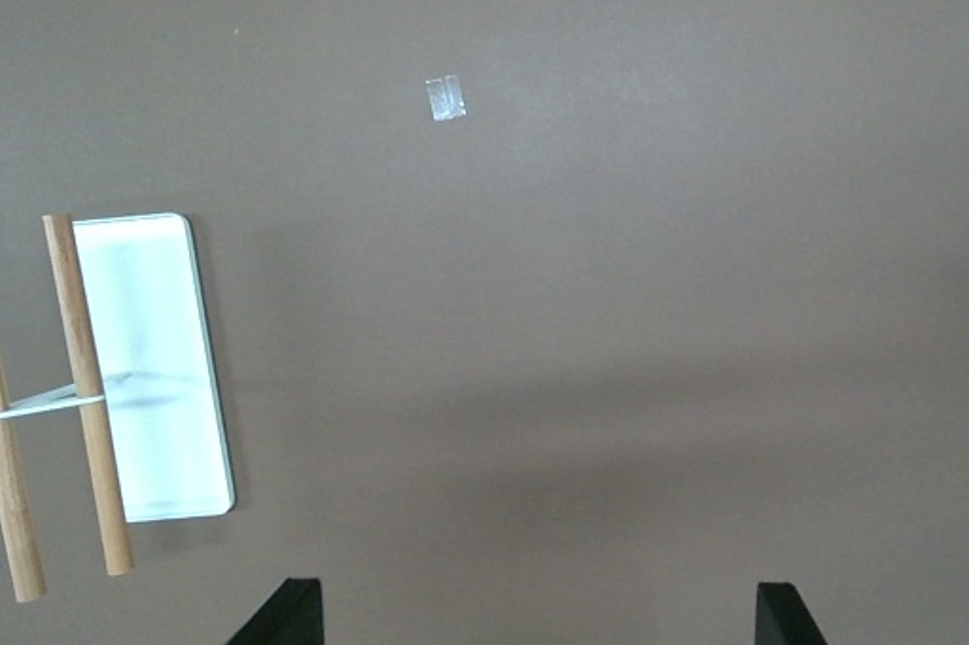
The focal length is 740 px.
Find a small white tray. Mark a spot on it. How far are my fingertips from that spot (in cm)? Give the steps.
Where the fingertips would meet: at (542, 595), depth: about 16.4 cm
Small white tray: at (139, 258), depth: about 56.1 cm
Ahead = object depth - fingertip depth = 56.1 - 16.4 = 39.7 cm
Right of the fingertips: about -33.6 cm
Down from the fingertips: about -10.8 cm
Total distance = sqrt(ahead^2 + right^2 + down^2) = sqrt(39.7^2 + (-33.6)^2 + (-10.8)^2) = 53.1 cm
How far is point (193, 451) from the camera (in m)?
0.581
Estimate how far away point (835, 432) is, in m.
0.583
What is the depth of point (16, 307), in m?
0.570
